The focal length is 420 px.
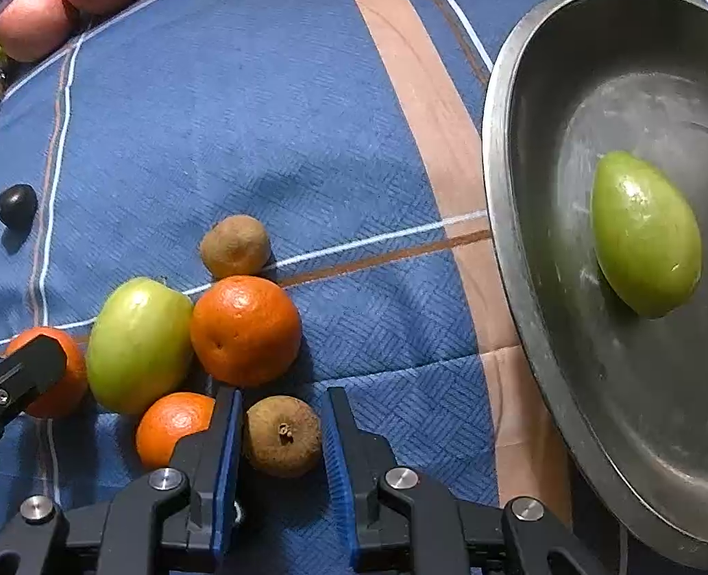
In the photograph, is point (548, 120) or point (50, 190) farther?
point (50, 190)

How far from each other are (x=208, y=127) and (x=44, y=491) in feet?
0.65

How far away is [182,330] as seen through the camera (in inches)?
5.22

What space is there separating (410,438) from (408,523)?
0.06 metres

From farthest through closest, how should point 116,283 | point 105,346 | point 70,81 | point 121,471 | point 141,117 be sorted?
point 70,81 → point 141,117 → point 116,283 → point 121,471 → point 105,346

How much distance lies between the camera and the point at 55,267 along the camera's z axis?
0.18 metres

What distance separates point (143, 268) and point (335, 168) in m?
0.09

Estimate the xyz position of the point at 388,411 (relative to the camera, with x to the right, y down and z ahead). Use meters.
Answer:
(0.012, 0.041, 0.135)

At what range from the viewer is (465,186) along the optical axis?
0.15 metres

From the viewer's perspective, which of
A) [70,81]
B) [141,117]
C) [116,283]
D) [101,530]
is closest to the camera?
[101,530]

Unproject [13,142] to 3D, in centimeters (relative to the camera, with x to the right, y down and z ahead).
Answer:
(-23.9, -10.9, 21.5)

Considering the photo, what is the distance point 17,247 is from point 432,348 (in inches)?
9.10

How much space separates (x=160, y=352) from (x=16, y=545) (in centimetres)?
8.6

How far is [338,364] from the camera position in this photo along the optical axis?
0.14 m

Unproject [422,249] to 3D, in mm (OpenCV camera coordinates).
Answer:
(24, -13, 145)

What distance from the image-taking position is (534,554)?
0.191 ft

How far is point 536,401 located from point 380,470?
0.07m

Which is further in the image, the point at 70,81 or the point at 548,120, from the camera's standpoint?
the point at 70,81

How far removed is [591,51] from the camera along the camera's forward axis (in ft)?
0.46

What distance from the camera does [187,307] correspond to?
0.451 ft

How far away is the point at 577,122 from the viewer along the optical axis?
0.478 ft

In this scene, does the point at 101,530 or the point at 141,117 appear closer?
the point at 101,530

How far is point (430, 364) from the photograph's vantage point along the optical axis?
0.446 feet
